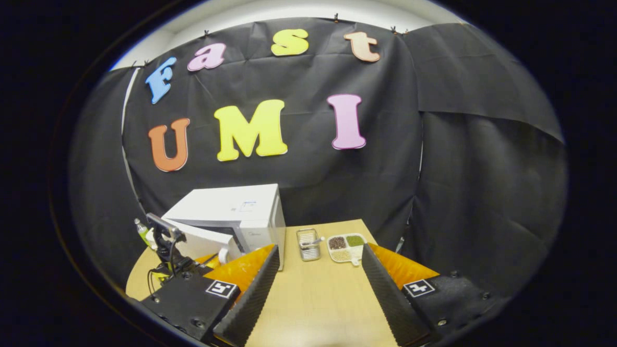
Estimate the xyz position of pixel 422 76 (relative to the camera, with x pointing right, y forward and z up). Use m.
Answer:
(0.584, 0.571, 0.593)

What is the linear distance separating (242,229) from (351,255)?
392 millimetres

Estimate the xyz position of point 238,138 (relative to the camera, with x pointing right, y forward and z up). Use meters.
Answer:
(-0.342, 0.744, 0.199)

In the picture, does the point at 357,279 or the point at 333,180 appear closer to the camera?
the point at 357,279

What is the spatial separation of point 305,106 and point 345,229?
26.45 inches

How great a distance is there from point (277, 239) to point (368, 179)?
577mm

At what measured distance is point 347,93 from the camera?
2.300ft

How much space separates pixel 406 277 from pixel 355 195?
810 mm

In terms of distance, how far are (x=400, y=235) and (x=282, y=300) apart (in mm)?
956

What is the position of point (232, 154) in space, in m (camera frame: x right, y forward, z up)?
(-0.377, 0.761, 0.110)

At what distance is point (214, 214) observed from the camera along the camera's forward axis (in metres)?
0.444

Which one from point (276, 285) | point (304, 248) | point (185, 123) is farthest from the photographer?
point (185, 123)

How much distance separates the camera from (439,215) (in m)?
0.627

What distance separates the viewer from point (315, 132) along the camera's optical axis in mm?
754

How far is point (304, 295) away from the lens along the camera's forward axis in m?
0.371

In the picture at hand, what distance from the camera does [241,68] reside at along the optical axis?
62.9 centimetres

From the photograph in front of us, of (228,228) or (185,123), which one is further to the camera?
(185,123)

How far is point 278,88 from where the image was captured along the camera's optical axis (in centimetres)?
68.9

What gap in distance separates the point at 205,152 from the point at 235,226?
520 millimetres

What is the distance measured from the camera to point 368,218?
90.6 cm

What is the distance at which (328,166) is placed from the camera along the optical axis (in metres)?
0.795

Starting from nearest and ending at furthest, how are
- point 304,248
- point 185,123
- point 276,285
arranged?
point 276,285, point 304,248, point 185,123

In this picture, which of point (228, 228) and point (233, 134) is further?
point (233, 134)
